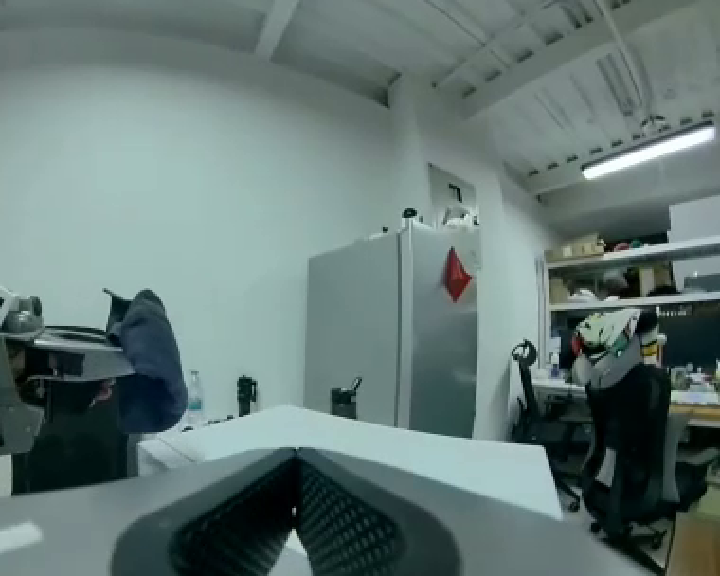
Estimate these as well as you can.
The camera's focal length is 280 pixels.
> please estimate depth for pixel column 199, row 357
103.1 centimetres
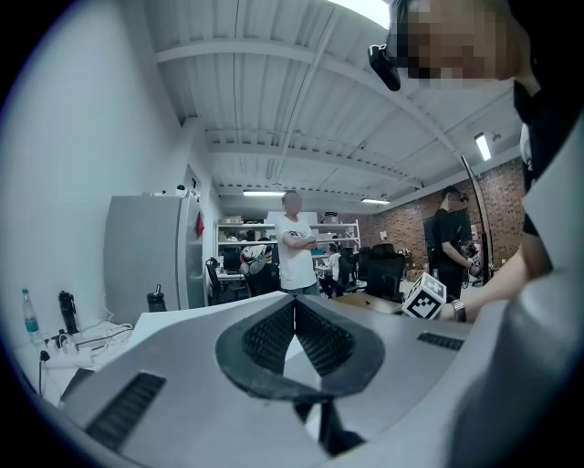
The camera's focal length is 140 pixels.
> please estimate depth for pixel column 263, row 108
141.2 centimetres
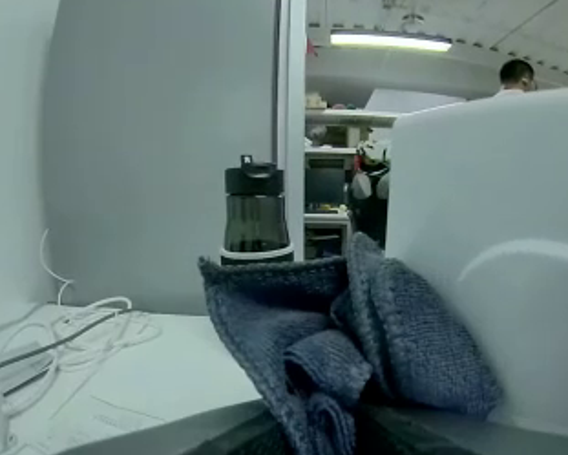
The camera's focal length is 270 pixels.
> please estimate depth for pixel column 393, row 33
224.8 centimetres
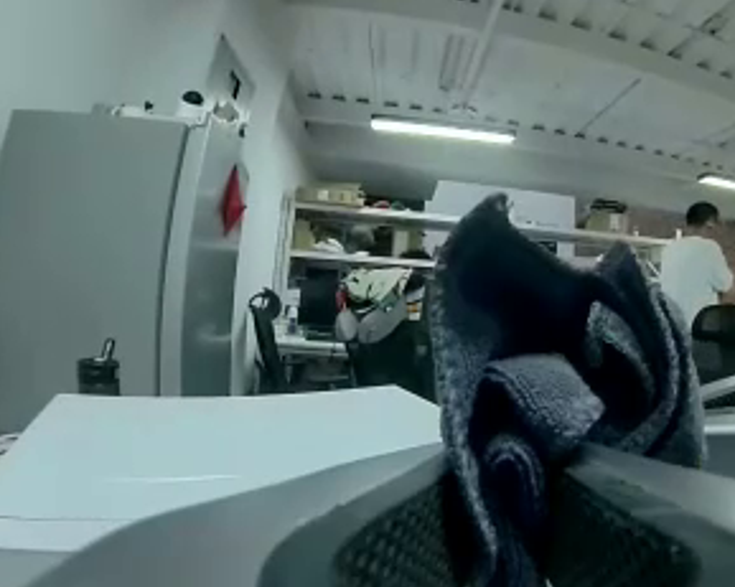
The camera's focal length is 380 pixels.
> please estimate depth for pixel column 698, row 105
212.6 centimetres
